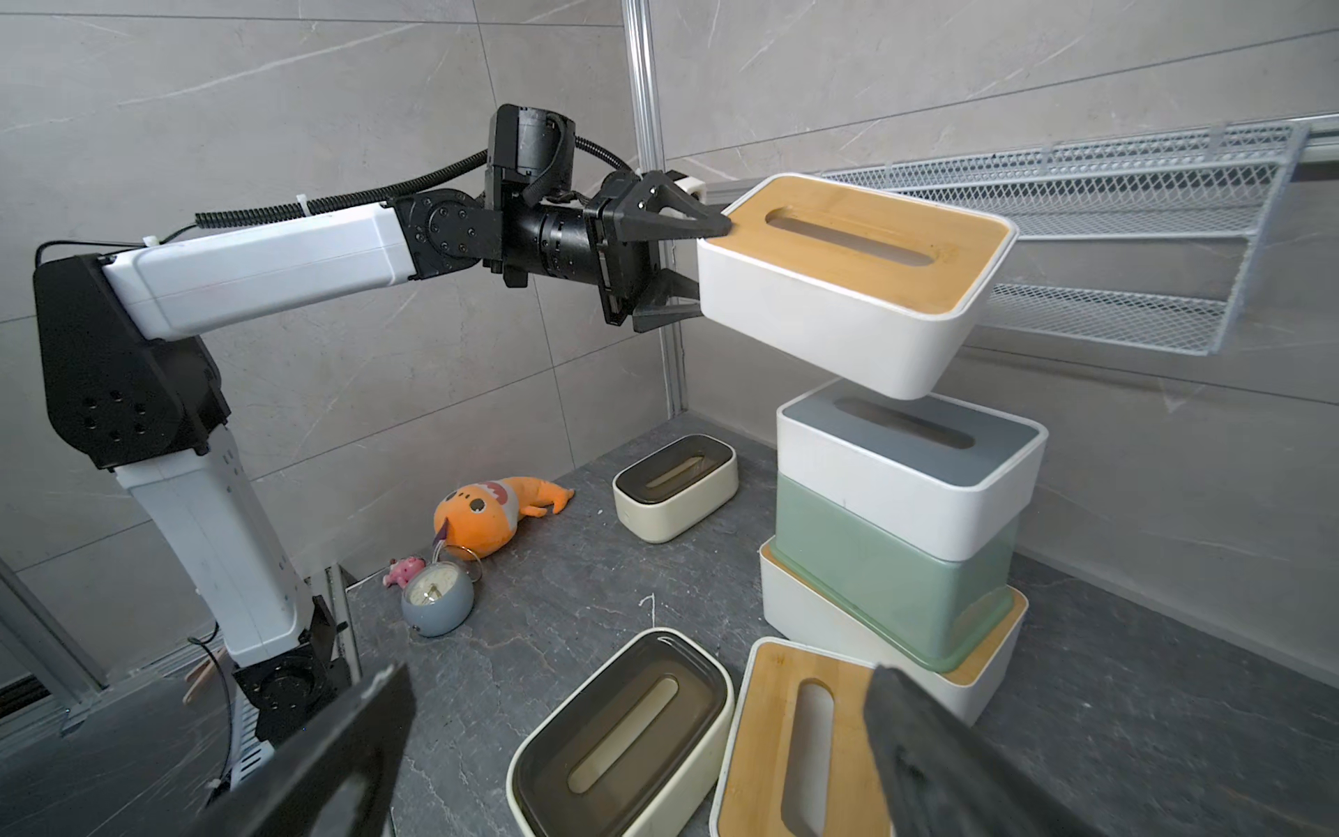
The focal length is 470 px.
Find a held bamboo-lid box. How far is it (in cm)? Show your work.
Location: (834, 319)
Opposite edges: (730, 216), (975, 319)
Span in pixels = √((975 − 730)² + (319 − 216)²) = 266 px
Real span ≈ 16.8 cm
Depth = focal length × real span / span in pixels = 470 × 16.8 / 266 = 29.7 cm
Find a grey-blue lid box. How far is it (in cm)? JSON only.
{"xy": [905, 471], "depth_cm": 34.0}
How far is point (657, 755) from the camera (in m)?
0.379
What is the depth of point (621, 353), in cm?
98.9
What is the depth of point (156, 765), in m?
0.504
